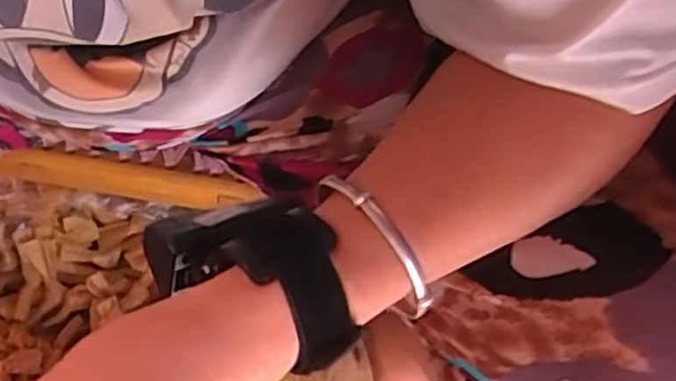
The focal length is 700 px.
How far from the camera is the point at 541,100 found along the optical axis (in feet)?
0.896

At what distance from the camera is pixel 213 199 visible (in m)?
0.551

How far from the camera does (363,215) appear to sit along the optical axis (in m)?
0.258

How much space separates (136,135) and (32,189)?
7.64 inches

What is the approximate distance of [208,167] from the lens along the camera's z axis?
0.554 metres

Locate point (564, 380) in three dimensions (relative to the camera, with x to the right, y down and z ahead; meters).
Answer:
(0.090, 0.076, 0.306)

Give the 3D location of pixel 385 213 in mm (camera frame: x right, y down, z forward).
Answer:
(16, 8, 259)

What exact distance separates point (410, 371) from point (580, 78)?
1.210 ft

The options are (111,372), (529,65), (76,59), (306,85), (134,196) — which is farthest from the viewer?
(134,196)

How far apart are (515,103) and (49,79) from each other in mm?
238

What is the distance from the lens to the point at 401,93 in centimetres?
36.9

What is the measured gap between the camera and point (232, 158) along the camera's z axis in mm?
464

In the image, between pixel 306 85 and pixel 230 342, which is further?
pixel 306 85

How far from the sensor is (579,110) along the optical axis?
0.272m

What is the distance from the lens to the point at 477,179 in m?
0.266

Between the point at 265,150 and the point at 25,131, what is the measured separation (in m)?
0.176

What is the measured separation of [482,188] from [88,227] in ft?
1.304

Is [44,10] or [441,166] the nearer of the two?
[441,166]

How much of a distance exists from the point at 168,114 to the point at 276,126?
0.224 feet

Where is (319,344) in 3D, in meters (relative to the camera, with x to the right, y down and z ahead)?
(-0.007, 0.052, 0.243)

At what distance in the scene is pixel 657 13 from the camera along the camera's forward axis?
264 millimetres

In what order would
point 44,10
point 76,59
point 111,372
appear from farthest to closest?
point 76,59
point 44,10
point 111,372

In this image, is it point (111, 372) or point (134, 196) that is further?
point (134, 196)
